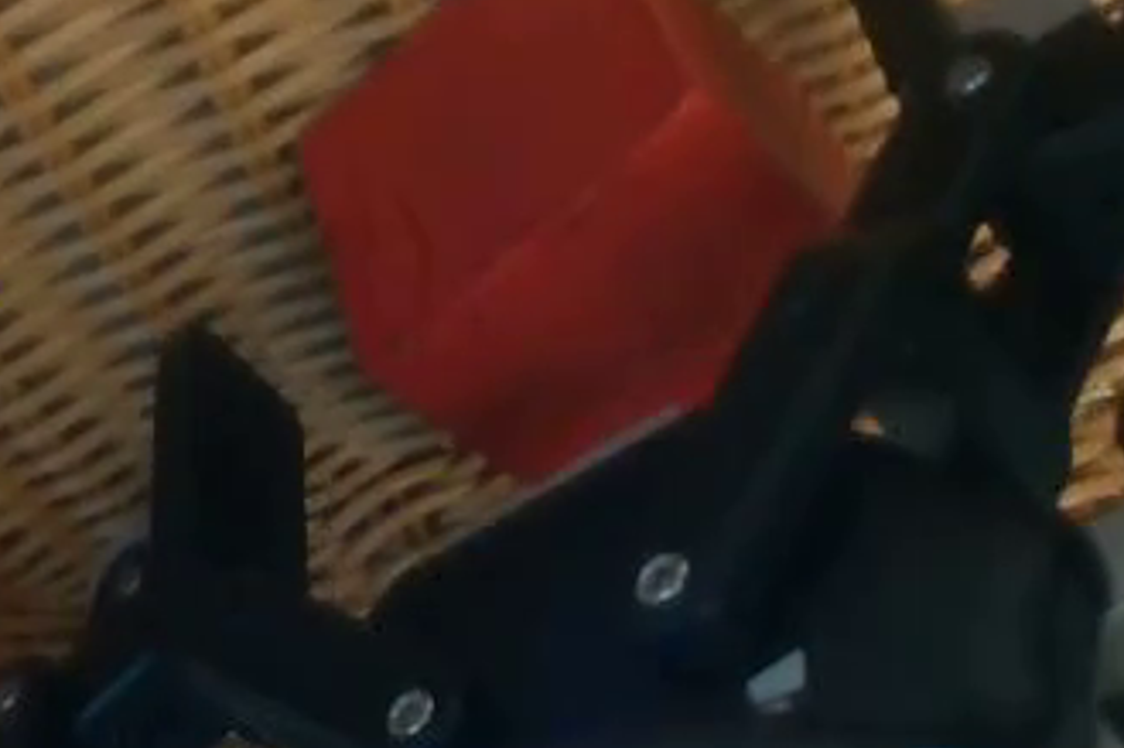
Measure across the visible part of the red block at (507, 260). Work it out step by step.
Physical span ~ 6.1 cm
Edge pixels: (383, 385), (733, 35)
Apparent span = sqrt((733 - 383)**2 + (385 - 35)**2) = 495 px
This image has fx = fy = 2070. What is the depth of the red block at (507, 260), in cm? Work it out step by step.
Depth = focal length * physical span / apparent span = 2070 * 6.1 / 495 = 25.5 cm
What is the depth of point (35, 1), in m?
0.263
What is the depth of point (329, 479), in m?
0.317
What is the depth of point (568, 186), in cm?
23.5
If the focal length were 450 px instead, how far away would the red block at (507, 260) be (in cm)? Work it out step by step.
Depth = focal length * physical span / apparent span = 450 * 6.1 / 495 = 5.5 cm
